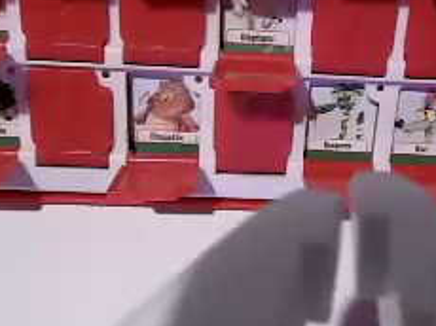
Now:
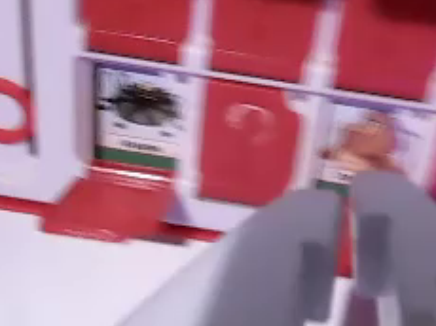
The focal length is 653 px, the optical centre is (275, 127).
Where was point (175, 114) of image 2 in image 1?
[11, 100]
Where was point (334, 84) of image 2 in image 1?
[127, 61]
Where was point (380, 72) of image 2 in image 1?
[158, 48]
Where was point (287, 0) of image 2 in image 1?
[78, 0]
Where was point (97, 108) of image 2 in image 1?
out of view
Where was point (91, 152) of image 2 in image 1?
out of view
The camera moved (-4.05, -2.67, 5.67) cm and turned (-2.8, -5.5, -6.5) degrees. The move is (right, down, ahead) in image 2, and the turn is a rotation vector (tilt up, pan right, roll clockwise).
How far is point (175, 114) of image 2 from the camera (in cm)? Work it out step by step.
Match in image 1: (11, 100)
Lens distortion: small
Without the rotation = (11, 100) rotated by (2.8, 5.5, 6.5) degrees = (87, 44)
Parallax in x = 87 - 175 = -88 px
Pixels from centre = 87 - 275 = -188 px
Depth = (focal length * move right - pixels from centre * move ahead) / parallax = (653 * (-4.05) - (-188) * 5.67) / (-88) = (-2644.65 - (-1065.96)) / (-88) = -1578.69 / (-88) = 17.9 cm
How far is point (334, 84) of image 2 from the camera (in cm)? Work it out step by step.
Match in image 1: (127, 61)
Lens distortion: small
Without the rotation = (127, 61) rotated by (2.8, 5.5, 6.5) degrees = (201, 17)
Parallax in x = 201 - 334 = -133 px
Pixels from centre = 201 - 275 = -74 px
Depth = (focal length * move right - pixels from centre * move ahead) / parallax = (653 * (-4.05) - (-74) * 5.67) / (-133) = (-2644.65 - (-419.58)) / (-133) = -2225.07 / (-133) = 16.7 cm
